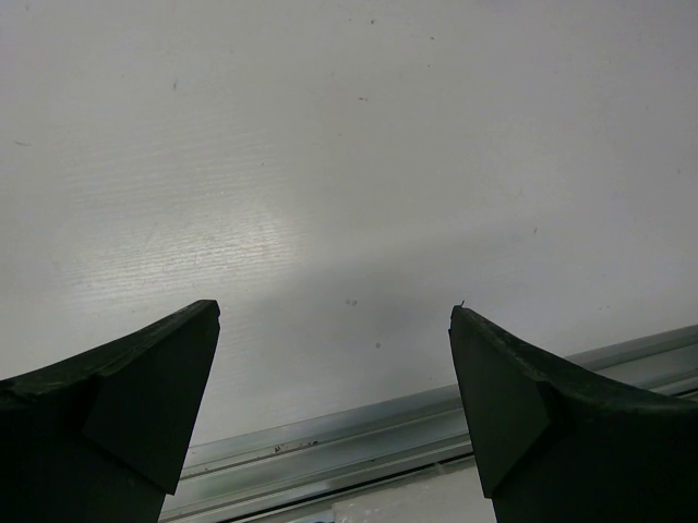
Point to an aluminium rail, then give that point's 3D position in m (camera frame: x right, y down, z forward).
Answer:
(360, 437), at (0.009, 0.136, 0.337)

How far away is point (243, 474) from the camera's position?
0.327 m

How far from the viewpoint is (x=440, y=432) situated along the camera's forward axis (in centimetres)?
34.5

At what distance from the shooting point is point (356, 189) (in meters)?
0.336

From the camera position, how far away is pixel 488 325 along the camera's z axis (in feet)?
0.393

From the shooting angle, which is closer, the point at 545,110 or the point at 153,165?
the point at 153,165

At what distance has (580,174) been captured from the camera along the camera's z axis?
0.359m

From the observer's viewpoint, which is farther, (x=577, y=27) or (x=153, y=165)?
(x=577, y=27)

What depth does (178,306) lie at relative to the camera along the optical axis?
1.046 ft

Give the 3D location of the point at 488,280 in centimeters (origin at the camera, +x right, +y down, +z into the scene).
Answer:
(11.3, 1.2, 34.9)

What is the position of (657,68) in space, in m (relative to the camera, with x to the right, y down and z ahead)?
(0.268, -0.172, 0.368)

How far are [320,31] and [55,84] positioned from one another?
0.655ft

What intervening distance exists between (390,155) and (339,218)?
0.065 m

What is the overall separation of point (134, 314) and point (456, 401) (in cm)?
25.9

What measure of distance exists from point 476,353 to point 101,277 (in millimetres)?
292

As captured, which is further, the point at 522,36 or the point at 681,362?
the point at 681,362

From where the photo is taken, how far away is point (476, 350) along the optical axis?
11.8 centimetres

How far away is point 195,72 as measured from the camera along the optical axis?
1.053 ft
